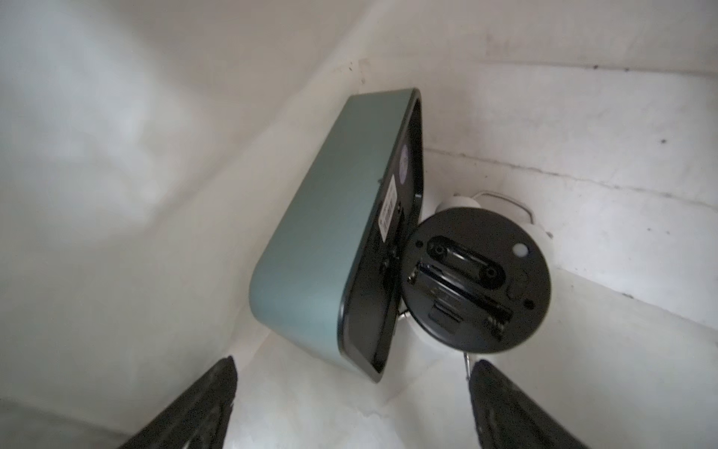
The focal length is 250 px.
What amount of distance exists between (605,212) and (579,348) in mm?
86

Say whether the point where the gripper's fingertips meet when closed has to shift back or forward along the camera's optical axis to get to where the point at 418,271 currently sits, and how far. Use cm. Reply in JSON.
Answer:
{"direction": "forward", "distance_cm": 5.8}

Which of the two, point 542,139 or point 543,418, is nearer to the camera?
point 543,418

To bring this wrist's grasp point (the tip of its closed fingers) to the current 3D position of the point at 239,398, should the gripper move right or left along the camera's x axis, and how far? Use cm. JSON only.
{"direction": "left", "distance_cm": 7.9}

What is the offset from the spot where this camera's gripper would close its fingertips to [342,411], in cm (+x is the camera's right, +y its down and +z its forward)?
(-0.6, 6.1, 6.7)

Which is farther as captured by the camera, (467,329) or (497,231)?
(497,231)

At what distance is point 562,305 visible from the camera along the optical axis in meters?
0.178

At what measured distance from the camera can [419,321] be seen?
0.460 feet

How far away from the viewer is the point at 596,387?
15.5 cm

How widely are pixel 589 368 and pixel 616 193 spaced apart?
10.5 cm

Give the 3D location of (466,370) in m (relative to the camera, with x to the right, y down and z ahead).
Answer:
(0.076, 0.088, 0.164)

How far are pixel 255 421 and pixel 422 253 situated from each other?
5.96 inches

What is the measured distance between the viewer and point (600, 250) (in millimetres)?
179

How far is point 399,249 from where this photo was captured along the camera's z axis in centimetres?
16.2

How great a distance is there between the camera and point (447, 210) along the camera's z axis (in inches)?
6.65

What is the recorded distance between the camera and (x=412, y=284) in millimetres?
150

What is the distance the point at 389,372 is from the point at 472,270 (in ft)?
0.281

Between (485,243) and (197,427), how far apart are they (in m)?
0.157

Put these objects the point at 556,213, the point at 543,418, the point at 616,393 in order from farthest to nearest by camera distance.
the point at 556,213 > the point at 616,393 > the point at 543,418

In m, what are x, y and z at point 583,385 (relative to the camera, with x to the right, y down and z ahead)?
(0.144, 0.093, 0.156)

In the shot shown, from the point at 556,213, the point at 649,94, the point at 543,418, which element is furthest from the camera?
the point at 556,213

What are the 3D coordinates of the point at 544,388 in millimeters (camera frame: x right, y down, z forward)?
(122, 96, 158)

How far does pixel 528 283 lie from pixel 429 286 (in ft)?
0.174

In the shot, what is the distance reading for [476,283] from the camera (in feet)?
0.474

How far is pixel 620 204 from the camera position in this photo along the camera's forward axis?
161 millimetres

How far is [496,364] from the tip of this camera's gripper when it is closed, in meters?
0.125

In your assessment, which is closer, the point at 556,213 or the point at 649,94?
the point at 649,94
